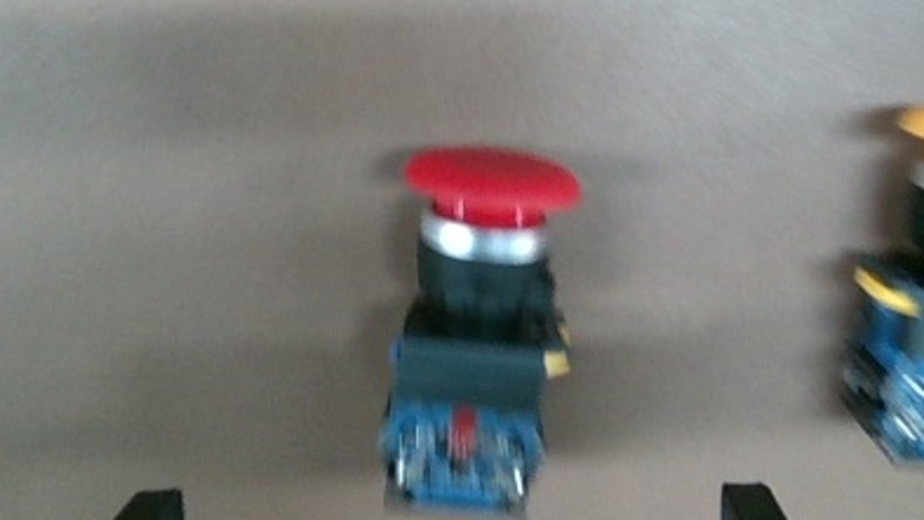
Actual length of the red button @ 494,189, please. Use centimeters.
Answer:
My estimate is 3.6 centimeters.
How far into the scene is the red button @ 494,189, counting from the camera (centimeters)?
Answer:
Depth: 19.0 centimeters.
